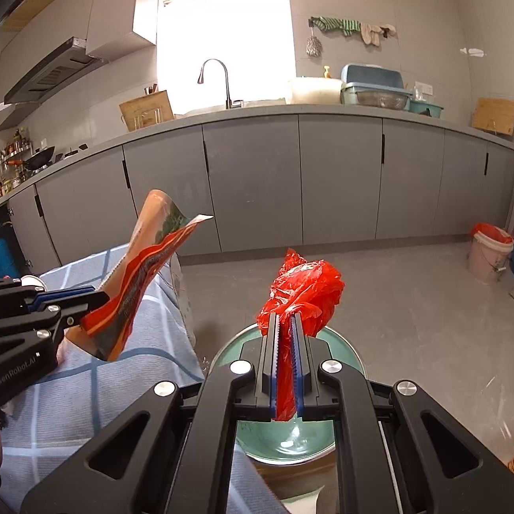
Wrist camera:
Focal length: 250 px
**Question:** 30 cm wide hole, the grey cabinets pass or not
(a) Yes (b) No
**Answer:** b

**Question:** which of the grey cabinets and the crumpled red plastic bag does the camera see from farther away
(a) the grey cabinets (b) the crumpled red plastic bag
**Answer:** a

